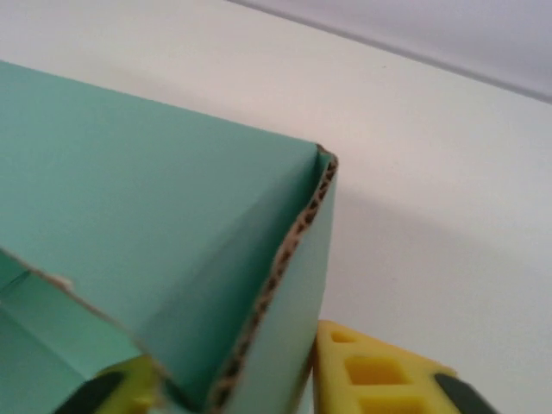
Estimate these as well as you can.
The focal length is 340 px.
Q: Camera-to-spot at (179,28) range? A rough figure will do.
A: About 16 inches
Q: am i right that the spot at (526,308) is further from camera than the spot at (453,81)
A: No
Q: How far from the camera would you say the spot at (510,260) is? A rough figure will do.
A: About 9 inches
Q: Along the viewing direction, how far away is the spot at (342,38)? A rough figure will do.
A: About 16 inches
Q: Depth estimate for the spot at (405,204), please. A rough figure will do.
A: About 10 inches
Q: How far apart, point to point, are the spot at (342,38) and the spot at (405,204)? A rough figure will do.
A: About 10 inches
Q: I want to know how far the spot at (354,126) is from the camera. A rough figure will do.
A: About 12 inches
